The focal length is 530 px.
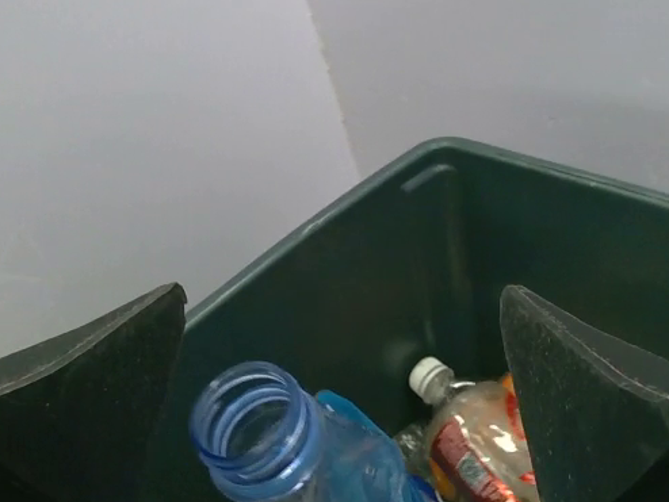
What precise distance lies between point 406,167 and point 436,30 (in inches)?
5.22

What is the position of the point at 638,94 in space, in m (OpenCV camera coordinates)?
(0.197, -0.101, 0.326)

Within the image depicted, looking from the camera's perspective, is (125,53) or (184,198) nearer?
(125,53)

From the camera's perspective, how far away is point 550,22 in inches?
13.05

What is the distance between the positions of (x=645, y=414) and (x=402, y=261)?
287mm

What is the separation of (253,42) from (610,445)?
396 mm

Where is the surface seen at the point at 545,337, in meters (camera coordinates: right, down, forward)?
(0.045, 0.018, 0.111)

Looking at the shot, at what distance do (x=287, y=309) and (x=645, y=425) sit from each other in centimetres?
24.2

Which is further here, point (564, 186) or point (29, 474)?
point (564, 186)

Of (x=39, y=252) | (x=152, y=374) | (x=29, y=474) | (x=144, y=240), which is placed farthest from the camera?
(x=144, y=240)

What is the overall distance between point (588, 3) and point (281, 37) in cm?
23.4

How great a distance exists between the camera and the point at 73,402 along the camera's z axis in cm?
9.7

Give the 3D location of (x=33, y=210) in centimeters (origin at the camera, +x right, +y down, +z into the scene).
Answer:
(-18.0, -2.5, 32.5)

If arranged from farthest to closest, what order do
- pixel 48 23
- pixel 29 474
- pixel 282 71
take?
pixel 282 71
pixel 48 23
pixel 29 474

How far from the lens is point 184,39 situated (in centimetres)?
36.7

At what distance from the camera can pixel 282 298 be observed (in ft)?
0.98

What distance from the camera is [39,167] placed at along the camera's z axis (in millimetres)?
321

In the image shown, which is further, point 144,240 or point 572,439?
point 144,240

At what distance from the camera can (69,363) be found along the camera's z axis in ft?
0.31

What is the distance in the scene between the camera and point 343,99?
1.626ft

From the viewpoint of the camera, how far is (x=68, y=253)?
1.143 ft

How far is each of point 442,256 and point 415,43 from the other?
174mm

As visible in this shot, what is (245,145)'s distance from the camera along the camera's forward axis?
43.1cm
